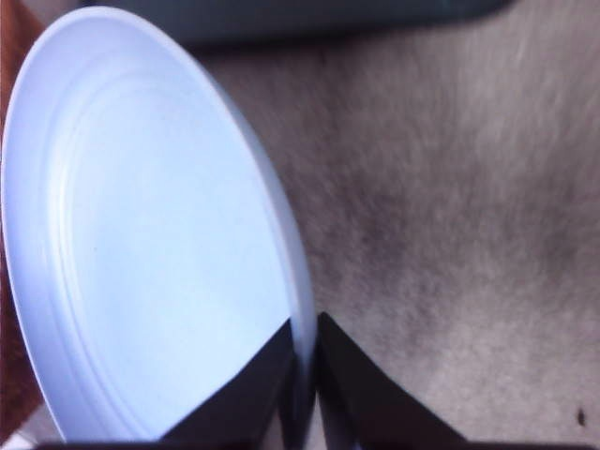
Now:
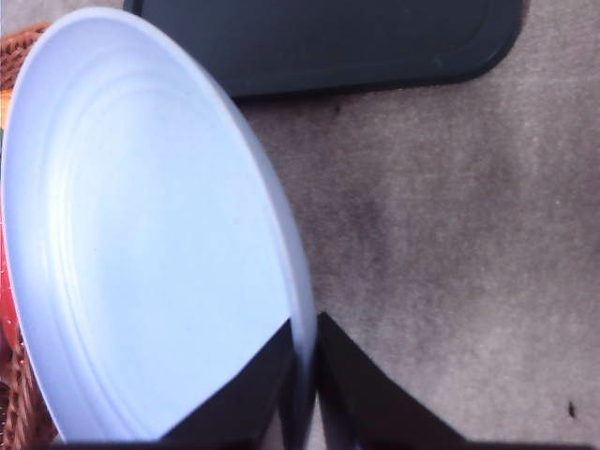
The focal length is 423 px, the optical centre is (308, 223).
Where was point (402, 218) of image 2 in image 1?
[395, 193]
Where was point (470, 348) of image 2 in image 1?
[468, 343]
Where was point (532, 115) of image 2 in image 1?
[556, 71]
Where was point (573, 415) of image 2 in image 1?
[582, 423]
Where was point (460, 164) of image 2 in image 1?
[466, 130]
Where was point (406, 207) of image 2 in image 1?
[400, 180]
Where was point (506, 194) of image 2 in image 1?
[519, 167]
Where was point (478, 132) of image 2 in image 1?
[489, 91]
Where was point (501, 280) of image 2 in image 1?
[507, 268]
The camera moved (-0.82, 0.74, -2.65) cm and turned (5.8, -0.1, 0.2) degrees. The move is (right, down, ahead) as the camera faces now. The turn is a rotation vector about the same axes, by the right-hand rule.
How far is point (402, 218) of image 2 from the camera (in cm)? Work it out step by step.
Match in image 1: (395, 193)
Lens distortion: small
With the camera's turn undone = (395, 193) rotated by (-5.8, 0.1, -0.2) degrees = (396, 236)
Shift in y = 236 - 218 = 18 px
Pixels from centre = 236 - 223 = 13 px
Depth = (focal length × move down - pixels from centre × move ahead) / shift = (423 × 0.74 - 13 × (-2.65)) / 18 = (313.02 - (-34.45)) / 18 = 347.47 / 18 = 19.3 cm
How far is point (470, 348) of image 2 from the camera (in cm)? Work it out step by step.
Match in image 1: (468, 343)
Lens distortion: small
With the camera's turn undone = (468, 343) rotated by (-5.8, 0.1, -0.2) degrees = (475, 390)
Shift in y = 390 - 348 = 42 px
Pixels from centre = 390 - 223 = 167 px
Depth = (focal length × move down - pixels from centre × move ahead) / shift = (423 × 0.74 - 167 × (-2.65)) / 42 = (313.02 - (-442.55)) / 42 = 755.57 / 42 = 18.0 cm
